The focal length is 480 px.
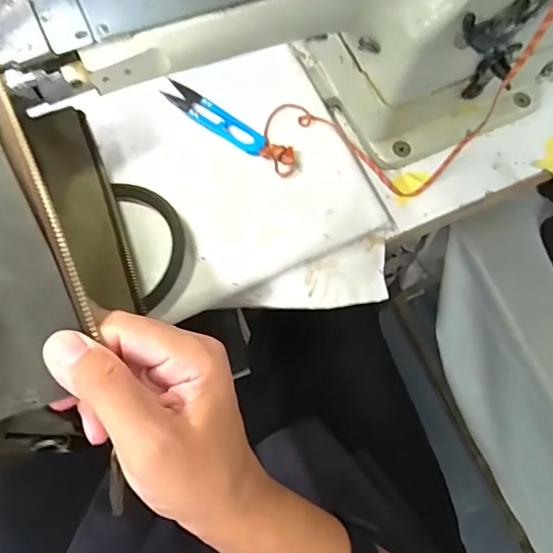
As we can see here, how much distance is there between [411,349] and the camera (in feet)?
3.332

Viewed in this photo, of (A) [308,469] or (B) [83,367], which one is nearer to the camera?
(B) [83,367]

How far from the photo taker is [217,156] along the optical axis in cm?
37.6

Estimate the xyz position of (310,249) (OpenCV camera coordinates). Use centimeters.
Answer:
(2.6, -2.0, 36.3)

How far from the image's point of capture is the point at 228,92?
0.413 m

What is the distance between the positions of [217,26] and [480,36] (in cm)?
15.9

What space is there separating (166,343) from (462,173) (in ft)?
0.972

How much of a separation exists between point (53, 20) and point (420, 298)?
1008 mm

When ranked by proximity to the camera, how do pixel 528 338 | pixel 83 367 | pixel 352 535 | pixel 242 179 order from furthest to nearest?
pixel 528 338 > pixel 242 179 > pixel 352 535 > pixel 83 367

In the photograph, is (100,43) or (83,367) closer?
(83,367)

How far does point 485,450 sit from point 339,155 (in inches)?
24.84

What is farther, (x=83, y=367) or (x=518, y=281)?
(x=518, y=281)

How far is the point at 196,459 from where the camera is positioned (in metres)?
0.212

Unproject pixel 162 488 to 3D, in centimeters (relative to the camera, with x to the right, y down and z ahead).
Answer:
(-4.9, 9.1, 20.6)

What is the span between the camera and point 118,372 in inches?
8.12

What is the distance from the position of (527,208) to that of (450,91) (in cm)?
28.4

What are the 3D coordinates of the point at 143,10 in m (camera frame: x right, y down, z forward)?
(-0.070, -0.140, 0.252)

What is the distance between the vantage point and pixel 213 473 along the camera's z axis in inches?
8.60

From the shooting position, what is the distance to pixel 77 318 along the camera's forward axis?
220 millimetres

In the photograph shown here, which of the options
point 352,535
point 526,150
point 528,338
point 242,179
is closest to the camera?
point 352,535

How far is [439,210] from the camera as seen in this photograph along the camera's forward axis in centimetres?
39.6

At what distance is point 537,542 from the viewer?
0.735 meters

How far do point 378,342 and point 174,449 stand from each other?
286mm
